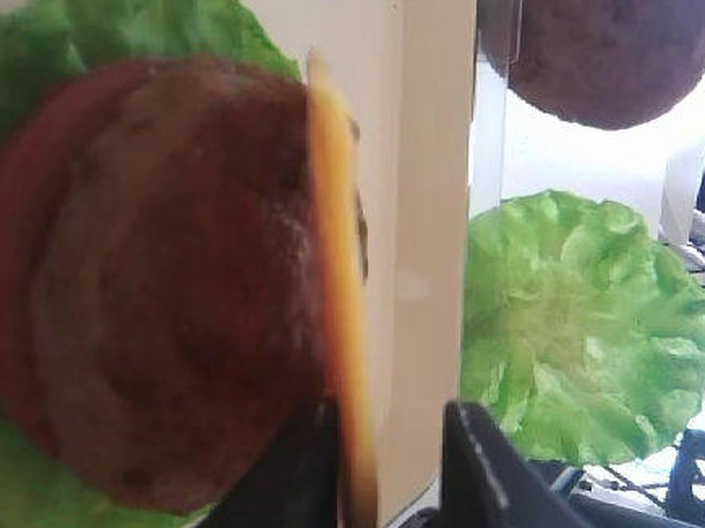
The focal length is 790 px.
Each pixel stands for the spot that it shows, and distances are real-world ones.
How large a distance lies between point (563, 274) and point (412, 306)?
0.069 m

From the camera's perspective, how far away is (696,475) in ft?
11.294

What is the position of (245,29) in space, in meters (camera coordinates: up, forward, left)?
(0.051, 0.175, 0.023)

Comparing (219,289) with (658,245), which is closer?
(219,289)

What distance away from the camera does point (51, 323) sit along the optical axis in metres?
0.124

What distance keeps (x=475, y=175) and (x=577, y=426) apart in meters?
0.121

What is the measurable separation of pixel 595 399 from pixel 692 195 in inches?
34.72

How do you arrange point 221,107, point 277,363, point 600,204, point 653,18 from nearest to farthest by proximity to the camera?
point 221,107, point 277,363, point 653,18, point 600,204

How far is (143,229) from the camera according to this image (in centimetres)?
12.9

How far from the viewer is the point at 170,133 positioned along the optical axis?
0.132 metres

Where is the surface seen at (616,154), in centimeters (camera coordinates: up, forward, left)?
(7.4, 53.3, -18.0)

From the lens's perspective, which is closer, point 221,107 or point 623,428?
point 221,107

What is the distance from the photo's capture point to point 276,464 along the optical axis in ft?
0.314

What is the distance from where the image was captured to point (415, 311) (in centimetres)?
29.1

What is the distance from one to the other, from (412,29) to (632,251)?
120 mm

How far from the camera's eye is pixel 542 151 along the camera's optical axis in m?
0.410

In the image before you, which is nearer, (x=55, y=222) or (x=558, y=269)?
(x=55, y=222)

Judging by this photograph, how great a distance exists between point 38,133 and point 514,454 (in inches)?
3.45

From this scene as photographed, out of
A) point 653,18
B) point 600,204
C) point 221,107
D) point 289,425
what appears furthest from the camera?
point 600,204

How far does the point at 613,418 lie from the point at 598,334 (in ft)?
0.117

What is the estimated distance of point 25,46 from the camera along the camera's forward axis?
0.435 ft

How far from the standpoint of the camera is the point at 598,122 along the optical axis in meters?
0.297

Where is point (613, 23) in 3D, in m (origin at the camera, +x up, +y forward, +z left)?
(0.087, 0.284, -0.095)
